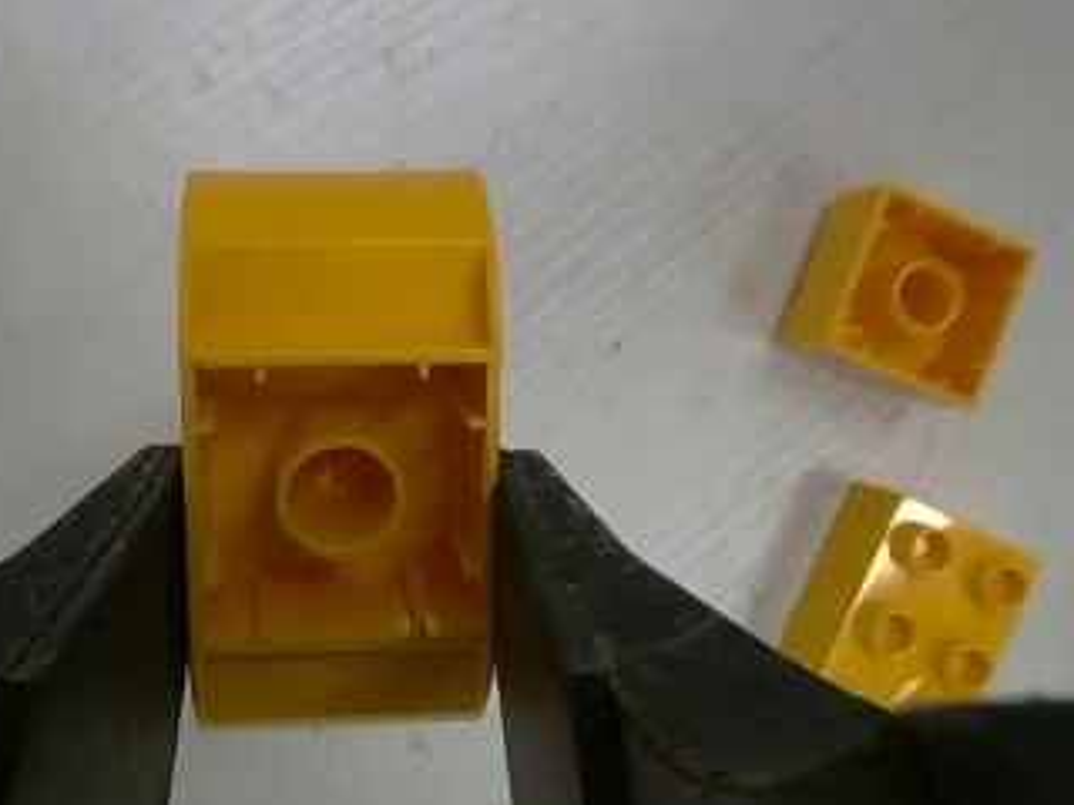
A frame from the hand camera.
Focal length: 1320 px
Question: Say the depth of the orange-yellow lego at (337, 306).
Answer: approximately 13.1 cm

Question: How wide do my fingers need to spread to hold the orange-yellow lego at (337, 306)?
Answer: approximately 3.1 cm

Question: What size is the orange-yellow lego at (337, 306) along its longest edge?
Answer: approximately 5.8 cm

